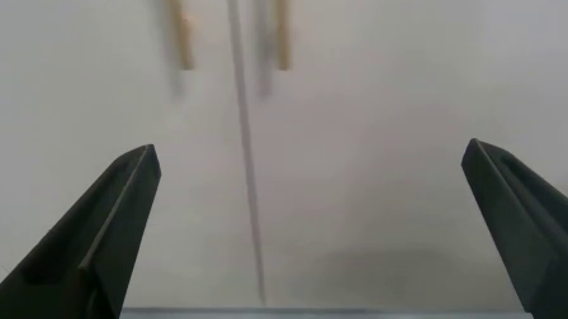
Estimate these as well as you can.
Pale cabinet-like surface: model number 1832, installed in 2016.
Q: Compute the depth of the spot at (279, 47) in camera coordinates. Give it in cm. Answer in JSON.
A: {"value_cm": 33.2}
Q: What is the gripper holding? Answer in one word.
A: Nothing
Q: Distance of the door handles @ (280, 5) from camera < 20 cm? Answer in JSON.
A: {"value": false}
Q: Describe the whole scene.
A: Two dark gripper fingers reach in from the lower left and right corners in front of a plain, pale surface that looks like a pair of cabinet doors. A thin dark seam divides the surface, and two gold or tan bars, probably handles, hang at the top on either side of it. The picture is slightly blurry, with soft shadows on the surface.
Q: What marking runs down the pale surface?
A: A thin, dark, nearly straight line runs down it from the top of the view.
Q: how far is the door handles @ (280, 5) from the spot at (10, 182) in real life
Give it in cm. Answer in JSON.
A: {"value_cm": 38.9}
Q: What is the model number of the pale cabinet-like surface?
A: The model number of the pale cabinet-like surface is 1832.
